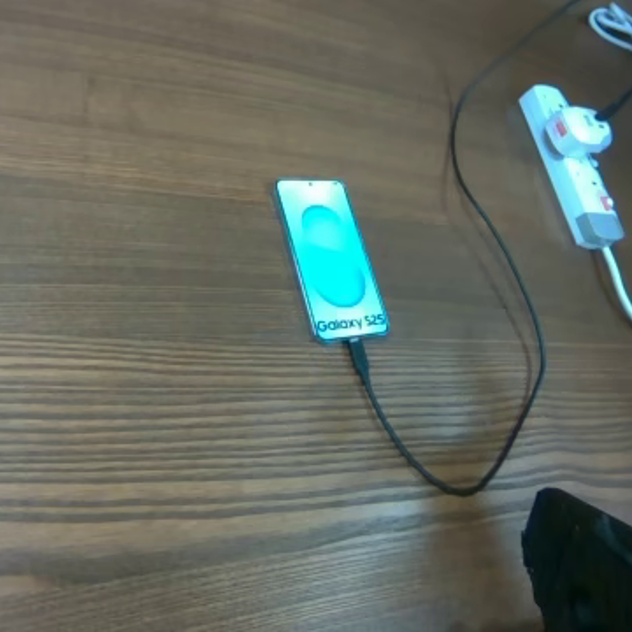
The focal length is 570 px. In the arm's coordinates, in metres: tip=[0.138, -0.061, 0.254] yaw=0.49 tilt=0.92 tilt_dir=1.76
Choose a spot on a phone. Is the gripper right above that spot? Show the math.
Phone: pixel (348, 316)
Going straight down, the gripper lands at: (77, 548)
Error right in the picture ≈ 0.186 m
Error up in the picture ≈ 0.175 m
Picture right, in the arm's axes = (cos(yaw), sin(yaw)) = (cos(0.49), sin(0.49)) = (0.882, 0.471)
Picture up, in the arm's axes = (-sin(yaw), cos(yaw)) = (-0.471, 0.882)
Move = error right × picture right + error up × picture up = 0.186 × (0.882, 0.471) + 0.175 × (-0.471, 0.882) = (0.082, 0.242) m
New position = tip + move = (0.138, -0.061) + (0.082, 0.242) = (0.220, 0.181) m
Length of the move = √(0.082² + 0.242²) = 0.256 m
Lined up (within 0.02 m)? 0.256 ≥ 0.02, so no
